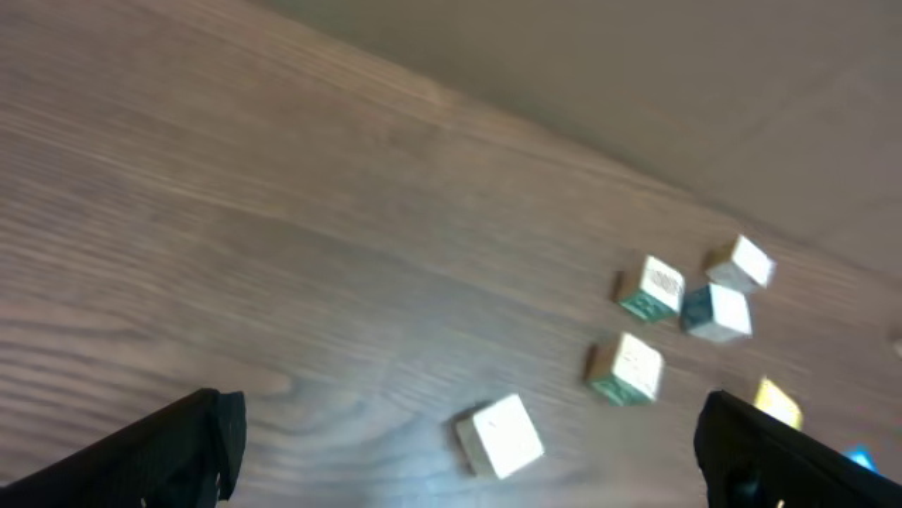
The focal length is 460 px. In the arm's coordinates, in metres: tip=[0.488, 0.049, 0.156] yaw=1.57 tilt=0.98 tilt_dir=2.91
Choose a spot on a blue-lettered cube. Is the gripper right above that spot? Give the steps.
Blue-lettered cube: at (715, 318)
Where the gripper would land: (348, 462)
Offset right in the image ≈ 0.235 m
Offset up in the image ≈ 0.095 m
Image right, in the arm's axes = (cos(yaw), sin(yaw)) = (cos(1.57), sin(1.57)) = (0.001, 1.000)
Image up, in the arm's axes = (-sin(yaw), cos(yaw)) = (-1.000, 0.001)
Move = offset right * image right + offset up * image up = 0.235 * (0.001, 1.000) + 0.095 * (-1.000, 0.001) = (-0.095, 0.235) m
Goal = tip + move = (0.488, 0.049) + (-0.095, 0.235) = (0.393, 0.284) m
Length of the move = sqrt((-0.095)^2 + 0.235^2) = 0.253 m
Lined up (within 0.02 m)? 0.253 >= 0.02, so no
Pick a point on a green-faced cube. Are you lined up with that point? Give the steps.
Green-faced cube: at (625, 373)
Where the gripper would land: (348, 462)
Offset right in the image ≈ 0.152 m
Offset up in the image ≈ 0.051 m
Image right, in the arm's axes = (cos(yaw), sin(yaw)) = (cos(1.57), sin(1.57)) = (0.001, 1.000)
Image up, in the arm's axes = (-sin(yaw), cos(yaw)) = (-1.000, 0.001)
Move = offset right * image right + offset up * image up = 0.152 * (0.001, 1.000) + 0.051 * (-1.000, 0.001) = (-0.051, 0.152) m
Goal = tip + move = (0.488, 0.049) + (-0.051, 0.152) = (0.437, 0.201) m
Length of the move = sqrt((-0.051)^2 + 0.152^2) = 0.160 m
Lined up (within 0.02 m)? 0.160 >= 0.02, so no
